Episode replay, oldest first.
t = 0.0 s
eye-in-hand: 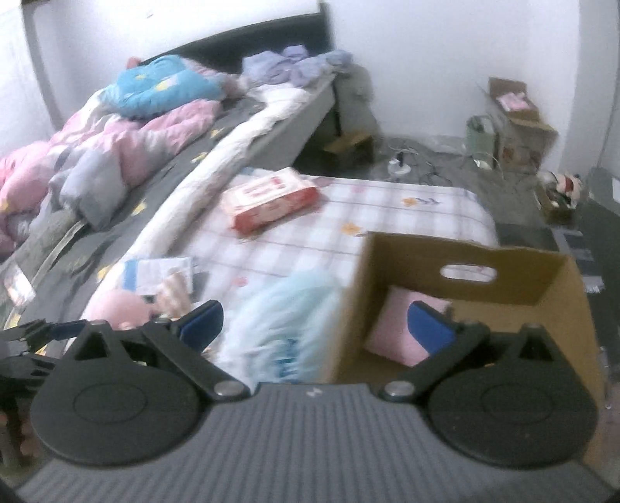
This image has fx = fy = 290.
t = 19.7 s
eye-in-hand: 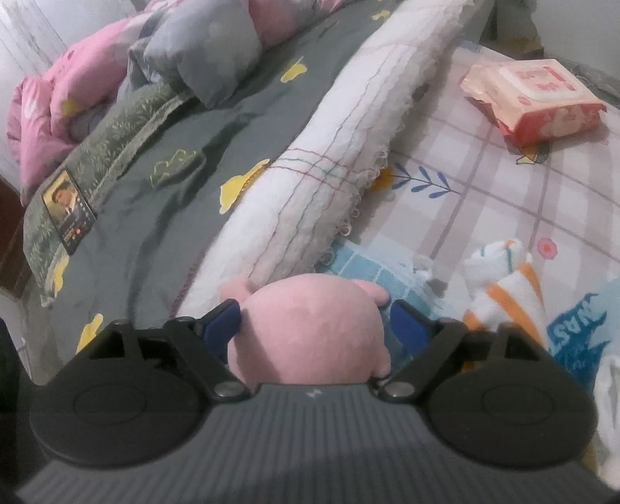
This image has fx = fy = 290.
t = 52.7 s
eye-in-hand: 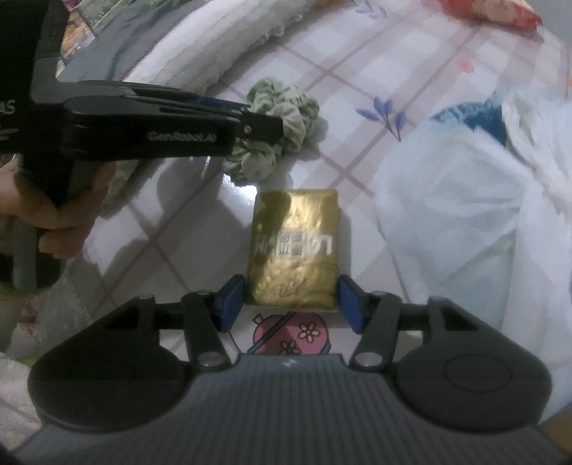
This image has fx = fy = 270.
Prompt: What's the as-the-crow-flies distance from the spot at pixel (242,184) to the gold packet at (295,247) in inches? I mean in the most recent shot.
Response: 3.6 inches

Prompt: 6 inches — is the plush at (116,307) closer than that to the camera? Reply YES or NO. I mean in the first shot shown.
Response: NO

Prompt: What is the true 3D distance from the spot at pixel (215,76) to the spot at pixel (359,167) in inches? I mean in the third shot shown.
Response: 6.4 inches

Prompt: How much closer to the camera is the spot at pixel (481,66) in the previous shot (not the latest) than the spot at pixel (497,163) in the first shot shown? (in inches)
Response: 43.5 inches

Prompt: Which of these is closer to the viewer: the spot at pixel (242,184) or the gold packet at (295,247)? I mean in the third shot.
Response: the gold packet at (295,247)

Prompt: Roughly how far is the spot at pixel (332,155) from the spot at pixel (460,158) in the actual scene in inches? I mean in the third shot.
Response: 4.1 inches

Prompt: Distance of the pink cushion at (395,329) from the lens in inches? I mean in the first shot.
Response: 14.0 inches

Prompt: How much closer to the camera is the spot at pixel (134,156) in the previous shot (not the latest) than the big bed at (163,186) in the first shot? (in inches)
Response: 12.7 inches

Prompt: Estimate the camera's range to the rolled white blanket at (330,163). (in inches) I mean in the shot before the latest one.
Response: 9.2 inches

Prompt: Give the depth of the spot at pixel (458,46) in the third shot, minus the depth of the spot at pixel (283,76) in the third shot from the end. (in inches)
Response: -45.9 inches

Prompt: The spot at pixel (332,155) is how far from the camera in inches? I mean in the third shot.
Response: 8.0 inches

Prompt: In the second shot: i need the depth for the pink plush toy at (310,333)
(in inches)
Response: 4.6 inches

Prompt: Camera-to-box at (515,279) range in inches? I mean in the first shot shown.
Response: 12.5 inches

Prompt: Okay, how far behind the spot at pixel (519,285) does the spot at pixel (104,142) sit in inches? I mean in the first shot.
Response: 12.7 inches

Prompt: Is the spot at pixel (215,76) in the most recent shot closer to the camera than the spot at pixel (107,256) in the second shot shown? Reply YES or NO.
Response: YES

